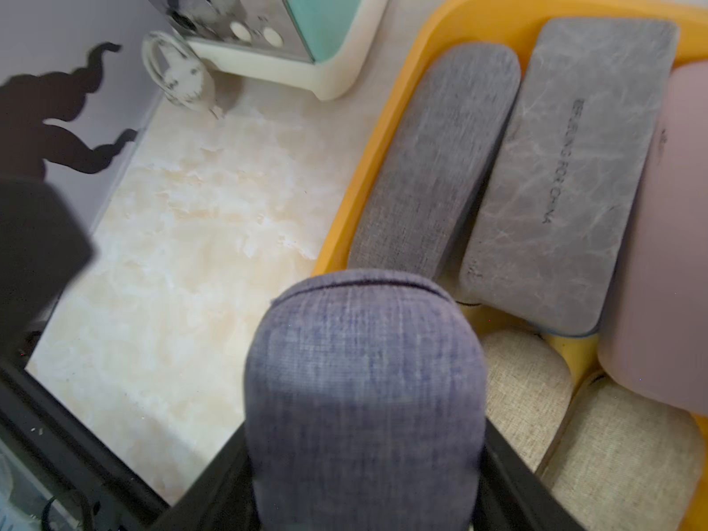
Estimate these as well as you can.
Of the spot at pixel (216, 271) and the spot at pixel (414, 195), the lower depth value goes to the spot at pixel (414, 195).
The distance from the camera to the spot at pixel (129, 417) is 0.283 m.
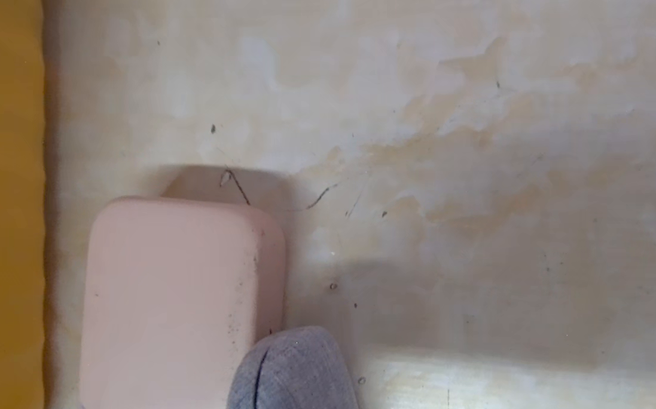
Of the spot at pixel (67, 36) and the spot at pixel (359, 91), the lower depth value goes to the spot at pixel (359, 91).
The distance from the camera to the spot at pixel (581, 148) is 0.154 m.
